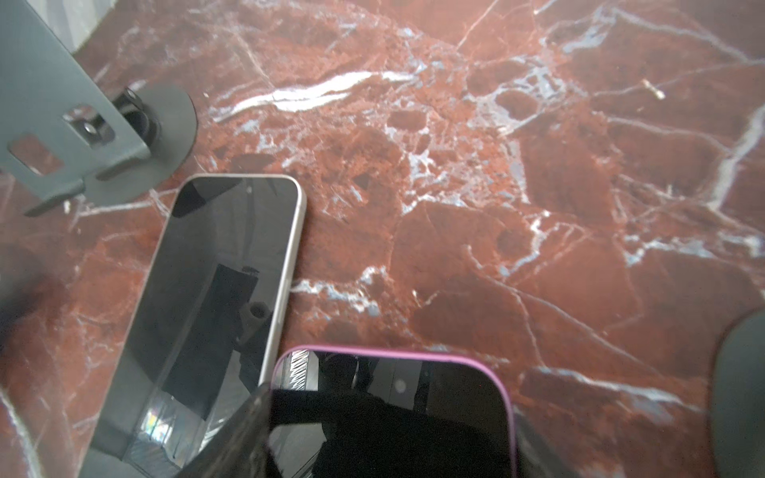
> If the left side of the image is trimmed away right up to the gripper, is the beige-edged phone removed?
yes
> If this photo were printed mirror-reversed across a two-page spread, which page would the beige-edged phone be on, right or left?
right
